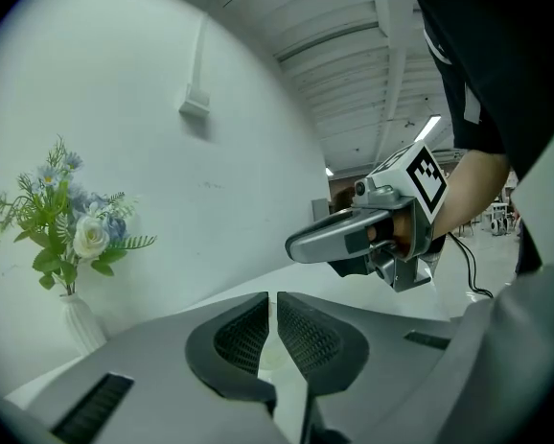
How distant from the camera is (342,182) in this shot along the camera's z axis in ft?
14.918

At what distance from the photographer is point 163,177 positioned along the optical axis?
11.84 inches

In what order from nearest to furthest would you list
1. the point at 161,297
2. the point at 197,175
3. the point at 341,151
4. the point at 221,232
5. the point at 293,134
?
the point at 161,297
the point at 197,175
the point at 221,232
the point at 293,134
the point at 341,151

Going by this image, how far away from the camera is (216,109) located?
1.466 ft

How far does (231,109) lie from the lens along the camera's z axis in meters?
0.518

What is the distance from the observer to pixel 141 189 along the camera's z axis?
10.03 inches

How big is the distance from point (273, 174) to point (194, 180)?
45.9 cm

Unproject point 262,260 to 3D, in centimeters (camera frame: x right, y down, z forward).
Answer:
(-6.4, 16.6, 60.8)

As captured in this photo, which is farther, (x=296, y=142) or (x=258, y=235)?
(x=296, y=142)

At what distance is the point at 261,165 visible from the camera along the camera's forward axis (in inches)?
26.21

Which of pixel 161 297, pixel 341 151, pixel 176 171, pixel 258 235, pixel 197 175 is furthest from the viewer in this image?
pixel 341 151

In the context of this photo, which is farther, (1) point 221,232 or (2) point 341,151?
(2) point 341,151

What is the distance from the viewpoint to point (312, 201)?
125.3cm

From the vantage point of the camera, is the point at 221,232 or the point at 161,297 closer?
the point at 161,297

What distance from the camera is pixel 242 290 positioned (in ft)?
1.358

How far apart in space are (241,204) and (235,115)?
0.405m

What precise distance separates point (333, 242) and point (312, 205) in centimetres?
117.0

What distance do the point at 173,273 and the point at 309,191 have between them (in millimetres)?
1135

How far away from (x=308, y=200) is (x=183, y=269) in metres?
1.026

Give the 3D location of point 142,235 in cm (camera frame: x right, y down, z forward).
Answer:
(-30.3, 3.0, 25.3)

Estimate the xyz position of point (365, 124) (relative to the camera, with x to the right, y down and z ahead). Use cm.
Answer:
(198.8, -217.5, 259.7)

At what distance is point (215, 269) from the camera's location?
1.348ft

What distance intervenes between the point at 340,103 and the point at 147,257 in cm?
318.8
